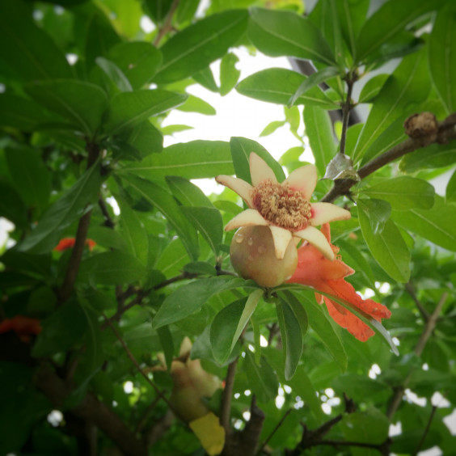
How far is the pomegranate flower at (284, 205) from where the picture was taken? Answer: It's roughly 263 mm from the lens.
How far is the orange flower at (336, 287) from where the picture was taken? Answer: It's roughly 277 mm from the lens.
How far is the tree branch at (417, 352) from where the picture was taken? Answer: It's roughly 442 mm from the lens.
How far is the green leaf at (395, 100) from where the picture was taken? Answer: It's roughly 294 mm from the lens.
